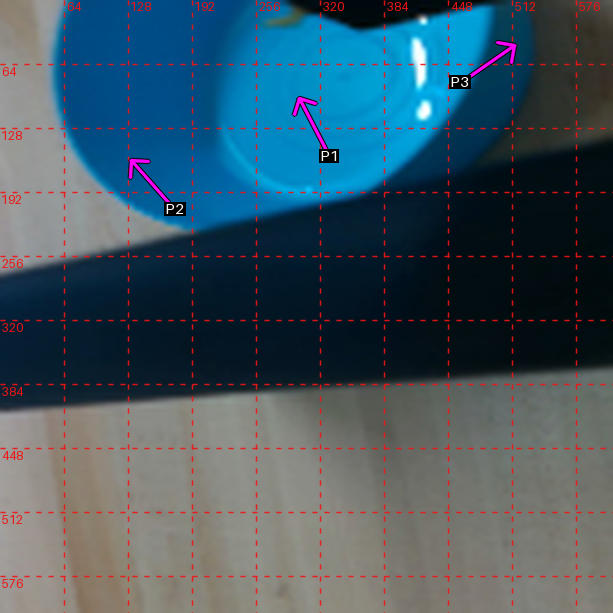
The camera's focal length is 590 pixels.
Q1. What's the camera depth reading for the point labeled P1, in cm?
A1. About 21.7 centimeters

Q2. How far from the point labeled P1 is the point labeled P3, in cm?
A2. About 7.2 centimeters

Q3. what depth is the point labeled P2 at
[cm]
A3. About 21.1 centimeters

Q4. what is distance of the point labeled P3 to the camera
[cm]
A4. About 16.1 centimeters

